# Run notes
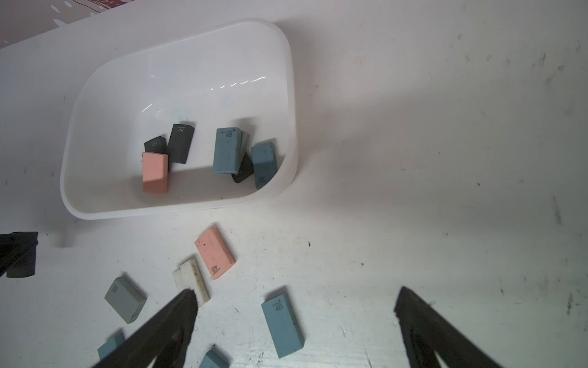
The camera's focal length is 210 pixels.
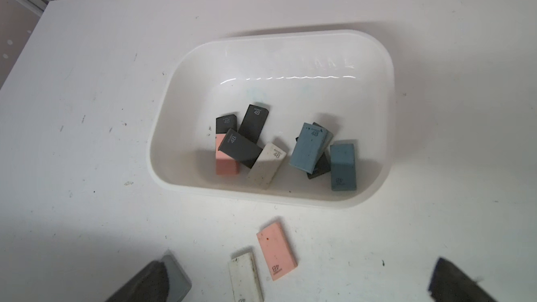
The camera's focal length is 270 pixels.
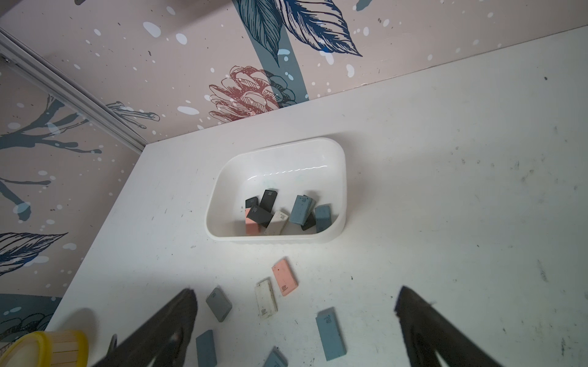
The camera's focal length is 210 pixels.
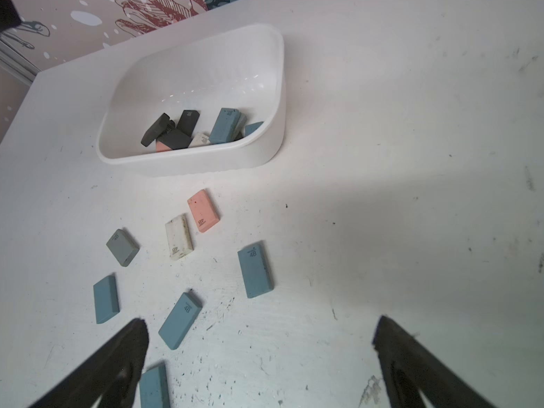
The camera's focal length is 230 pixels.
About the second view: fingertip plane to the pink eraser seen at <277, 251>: 12.2cm.
